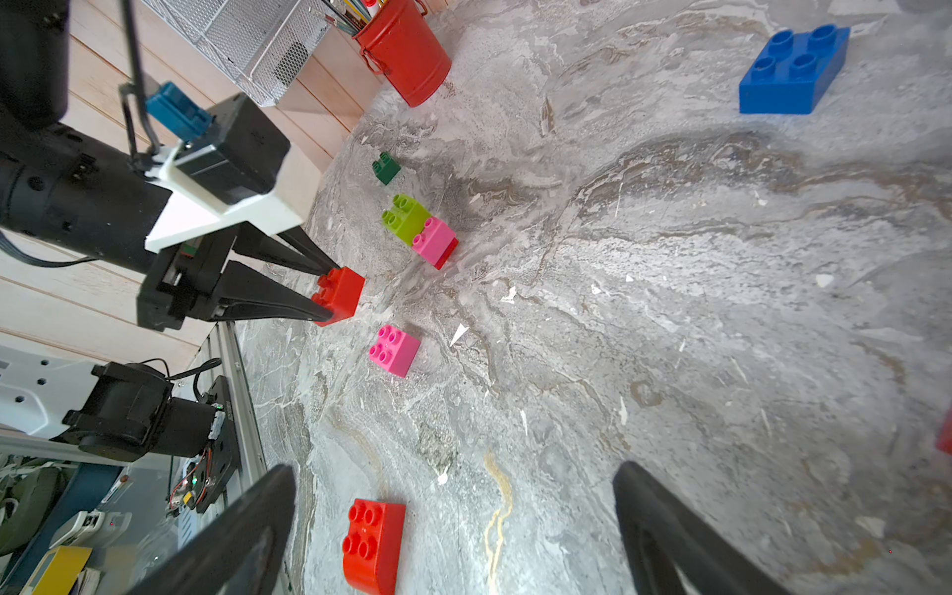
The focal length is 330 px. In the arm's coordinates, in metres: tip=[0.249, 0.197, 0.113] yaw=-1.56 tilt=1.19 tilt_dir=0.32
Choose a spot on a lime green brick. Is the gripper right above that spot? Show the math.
Lime green brick: at (404, 219)
Going straight down, the gripper lands at: (587, 511)
Offset right in the picture ≈ -0.088 m
Offset up in the picture ≈ 0.194 m
Picture right, in the arm's axes = (cos(yaw), sin(yaw)) = (cos(-1.56), sin(-1.56)) = (0.011, -1.000)
Picture up, in the arm's axes = (-sin(yaw), cos(yaw)) = (1.000, 0.011)
Move = offset right × picture right + offset up × picture up = -0.088 × (0.011, -1.000) + 0.194 × (1.000, 0.011) = (0.193, 0.090) m
Goal = tip + move = (0.249, 0.197) + (0.193, 0.090) = (0.442, 0.287) m
Length of the move = √(0.193² + 0.090²) = 0.213 m
Lined up (within 0.02 m)? 0.213 ≥ 0.02, so no
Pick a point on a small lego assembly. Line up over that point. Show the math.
Small lego assembly: at (375, 536)
Going straight down, the gripper lands at: (587, 511)
Offset right in the picture ≈ -0.131 m
Offset up in the picture ≈ -0.009 m
Picture right, in the arm's axes = (cos(yaw), sin(yaw)) = (cos(-1.56), sin(-1.56)) = (0.011, -1.000)
Picture up, in the arm's axes = (-sin(yaw), cos(yaw)) = (1.000, 0.011)
Move = offset right × picture right + offset up × picture up = -0.131 × (0.011, -1.000) + (-0.009) × (1.000, 0.011) = (-0.010, 0.131) m
Goal = tip + move = (0.249, 0.197) + (-0.010, 0.131) = (0.239, 0.328) m
Length of the move = √((-0.010)² + 0.131²) = 0.131 m
Lined up before the move (within 0.02 m)? 0.131 ≥ 0.02, so no
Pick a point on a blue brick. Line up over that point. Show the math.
Blue brick: at (795, 69)
Going straight down, the gripper lands at: (587, 511)
Offset right in the picture ≈ 0.154 m
Offset up in the picture ≈ 0.170 m
Picture right, in the arm's axes = (cos(yaw), sin(yaw)) = (cos(-1.56), sin(-1.56)) = (0.011, -1.000)
Picture up, in the arm's axes = (-sin(yaw), cos(yaw)) = (1.000, 0.011)
Move = offset right × picture right + offset up × picture up = 0.154 × (0.011, -1.000) + 0.170 × (1.000, 0.011) = (0.172, -0.152) m
Goal = tip + move = (0.249, 0.197) + (0.172, -0.152) = (0.421, 0.045) m
Length of the move = √(0.172² + (-0.152)²) = 0.230 m
Lined up before the move (within 0.02 m)? 0.230 ≥ 0.02, so no
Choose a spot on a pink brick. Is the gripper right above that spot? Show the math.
Pink brick: at (394, 350)
Going straight down, the gripper lands at: (587, 511)
Offset right in the picture ≈ -0.130 m
Offset up in the picture ≈ 0.111 m
Picture right, in the arm's axes = (cos(yaw), sin(yaw)) = (cos(-1.56), sin(-1.56)) = (0.011, -1.000)
Picture up, in the arm's axes = (-sin(yaw), cos(yaw)) = (1.000, 0.011)
Move = offset right × picture right + offset up × picture up = -0.130 × (0.011, -1.000) + 0.111 × (1.000, 0.011) = (0.110, 0.131) m
Goal = tip + move = (0.249, 0.197) + (0.110, 0.131) = (0.359, 0.328) m
Length of the move = √(0.110² + 0.131²) = 0.171 m
Lined up (within 0.02 m)? 0.171 ≥ 0.02, so no
